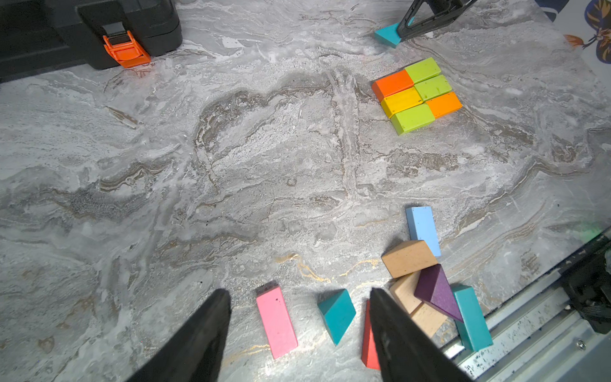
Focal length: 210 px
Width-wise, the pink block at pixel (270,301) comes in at 29 millimeters.
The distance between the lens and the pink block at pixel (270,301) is 240 millimeters.
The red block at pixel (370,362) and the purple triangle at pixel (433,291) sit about 103 millimeters from each other.
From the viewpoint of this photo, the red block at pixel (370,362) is 237 millimeters away.
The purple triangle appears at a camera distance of 233 millimeters.
